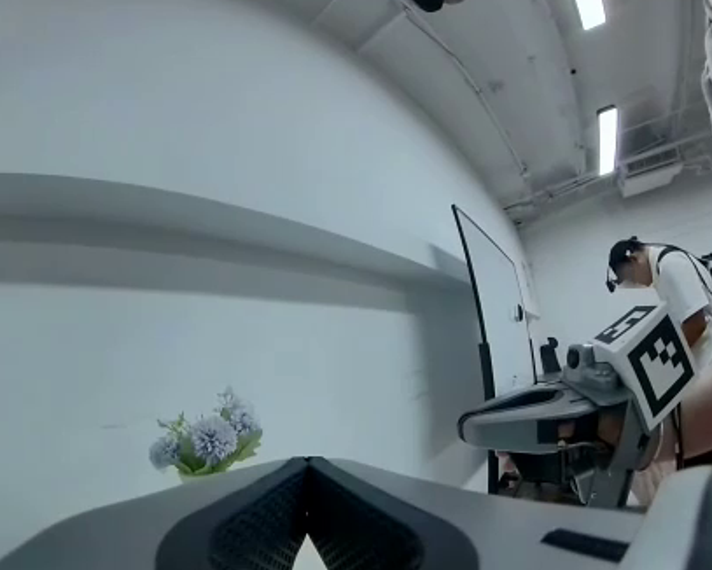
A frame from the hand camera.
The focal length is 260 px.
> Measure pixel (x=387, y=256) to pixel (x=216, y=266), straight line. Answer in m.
0.590 metres
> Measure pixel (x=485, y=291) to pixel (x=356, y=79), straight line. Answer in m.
1.343 metres
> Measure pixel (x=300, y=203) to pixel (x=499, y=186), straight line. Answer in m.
3.930 metres
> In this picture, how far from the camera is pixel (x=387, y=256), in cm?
97.2 centimetres
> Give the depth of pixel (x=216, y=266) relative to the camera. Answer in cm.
62.0 centimetres
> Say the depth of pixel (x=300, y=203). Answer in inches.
26.4 inches
